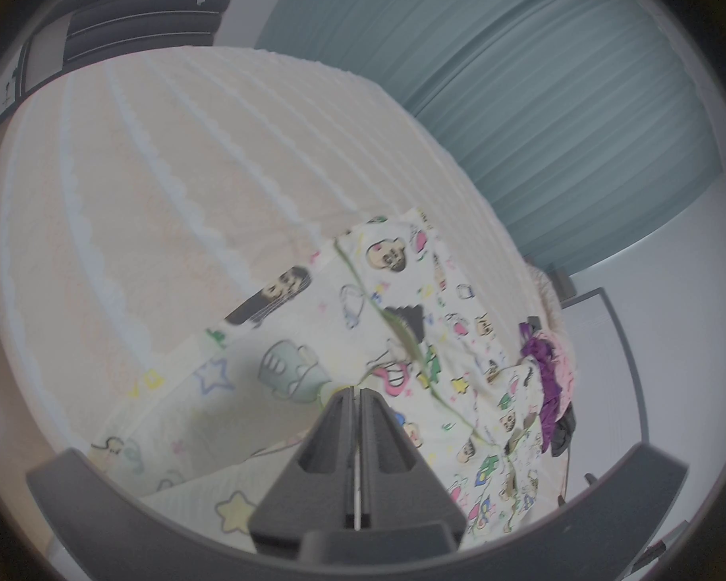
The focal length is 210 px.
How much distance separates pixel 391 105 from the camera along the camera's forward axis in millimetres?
717

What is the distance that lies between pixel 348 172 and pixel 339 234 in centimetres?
12.5

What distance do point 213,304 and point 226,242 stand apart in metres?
0.05

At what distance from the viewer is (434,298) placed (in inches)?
10.30

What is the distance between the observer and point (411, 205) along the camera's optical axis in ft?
1.09

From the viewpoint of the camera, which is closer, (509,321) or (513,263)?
(509,321)

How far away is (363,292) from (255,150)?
0.617 feet

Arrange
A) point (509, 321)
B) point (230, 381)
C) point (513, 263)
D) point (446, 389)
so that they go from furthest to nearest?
point (513, 263)
point (509, 321)
point (446, 389)
point (230, 381)

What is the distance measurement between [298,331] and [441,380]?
0.16m

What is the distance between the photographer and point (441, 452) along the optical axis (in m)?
0.16

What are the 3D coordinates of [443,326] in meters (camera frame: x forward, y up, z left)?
(0.235, -0.043, -0.096)

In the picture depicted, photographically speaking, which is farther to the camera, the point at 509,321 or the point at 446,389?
the point at 509,321

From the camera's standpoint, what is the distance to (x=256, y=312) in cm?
12.2

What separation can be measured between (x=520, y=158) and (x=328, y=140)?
1420mm

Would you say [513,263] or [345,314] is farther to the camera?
[513,263]

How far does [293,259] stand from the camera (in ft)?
0.51

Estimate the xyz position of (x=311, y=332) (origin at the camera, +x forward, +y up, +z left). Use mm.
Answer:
(140, -29, 36)

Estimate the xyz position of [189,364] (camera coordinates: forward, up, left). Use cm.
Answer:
(8.5, -4.0, 9.2)

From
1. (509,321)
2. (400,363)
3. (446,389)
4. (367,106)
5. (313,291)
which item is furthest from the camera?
(367,106)

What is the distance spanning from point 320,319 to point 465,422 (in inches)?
7.92

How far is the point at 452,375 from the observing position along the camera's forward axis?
21.4 cm

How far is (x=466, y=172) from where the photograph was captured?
1.20 meters

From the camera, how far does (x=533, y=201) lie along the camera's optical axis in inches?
43.22
